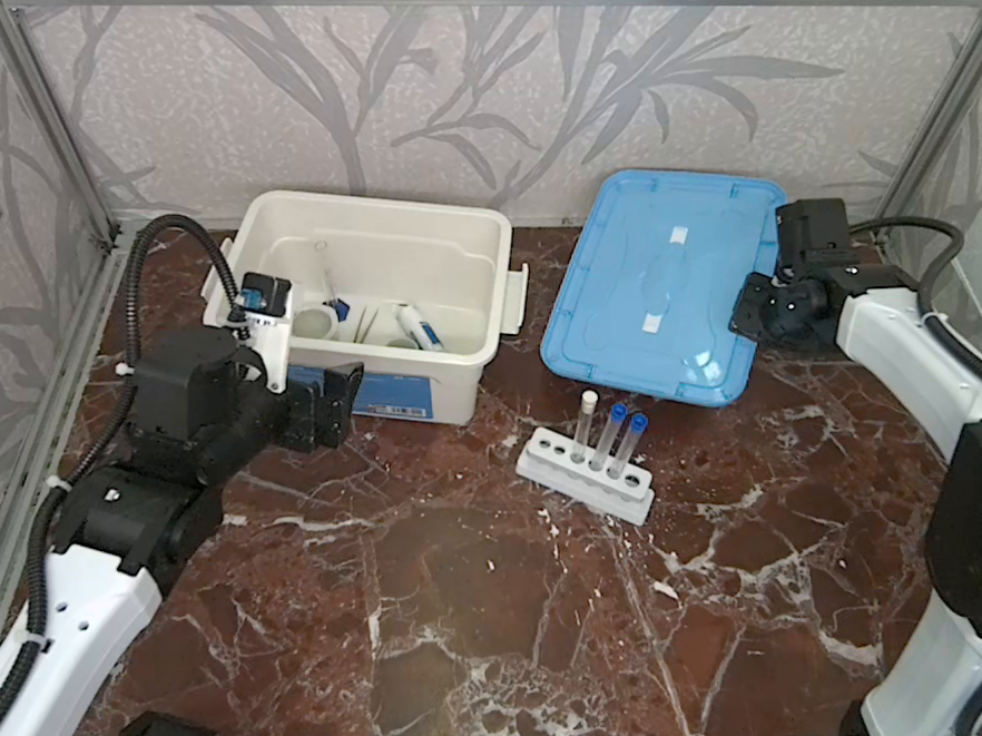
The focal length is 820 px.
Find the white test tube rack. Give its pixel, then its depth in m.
(621, 488), 0.924 m
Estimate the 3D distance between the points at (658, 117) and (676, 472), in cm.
49.3
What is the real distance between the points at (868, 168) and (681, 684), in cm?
80.3
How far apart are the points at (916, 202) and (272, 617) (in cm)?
105.9
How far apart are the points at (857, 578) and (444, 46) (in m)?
0.800
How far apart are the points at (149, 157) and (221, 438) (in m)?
0.722
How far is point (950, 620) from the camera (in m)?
0.551
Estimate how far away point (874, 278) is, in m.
0.685
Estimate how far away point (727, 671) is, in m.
0.841
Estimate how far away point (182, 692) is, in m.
0.832
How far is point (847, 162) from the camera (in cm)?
122.1
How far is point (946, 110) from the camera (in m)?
1.101
